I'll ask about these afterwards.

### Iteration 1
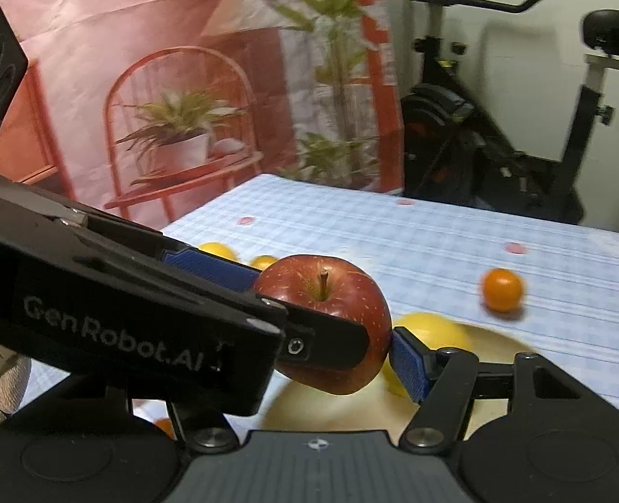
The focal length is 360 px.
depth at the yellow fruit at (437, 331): 20 centimetres.
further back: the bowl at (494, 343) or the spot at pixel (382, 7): The spot at pixel (382, 7).
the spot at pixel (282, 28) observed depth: 85 centimetres.
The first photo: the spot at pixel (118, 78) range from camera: 71 centimetres.

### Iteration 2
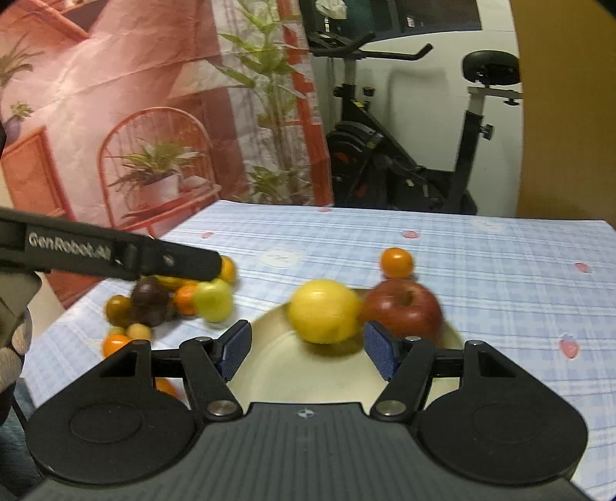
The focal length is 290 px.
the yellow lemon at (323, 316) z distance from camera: 22 centimetres.
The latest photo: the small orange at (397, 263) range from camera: 30 centimetres.
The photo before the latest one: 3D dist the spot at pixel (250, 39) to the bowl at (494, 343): 91 centimetres.

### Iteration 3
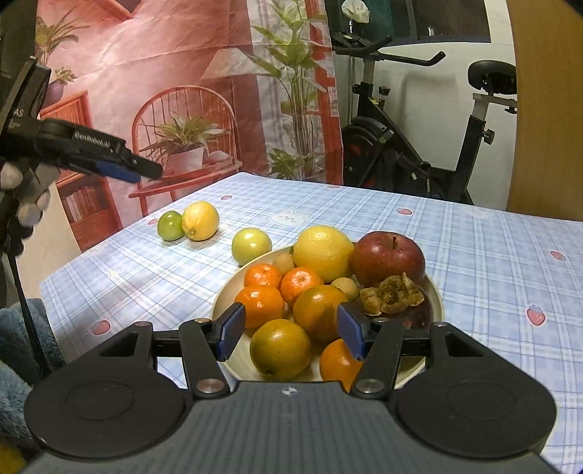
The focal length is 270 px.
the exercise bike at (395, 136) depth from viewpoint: 107 centimetres.
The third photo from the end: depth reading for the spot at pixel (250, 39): 82 centimetres.
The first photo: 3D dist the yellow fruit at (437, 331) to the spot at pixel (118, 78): 87 centimetres.
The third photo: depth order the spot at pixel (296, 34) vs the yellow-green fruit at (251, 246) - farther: The spot at pixel (296, 34).
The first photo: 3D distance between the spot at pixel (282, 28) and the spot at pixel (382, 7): 37 centimetres.
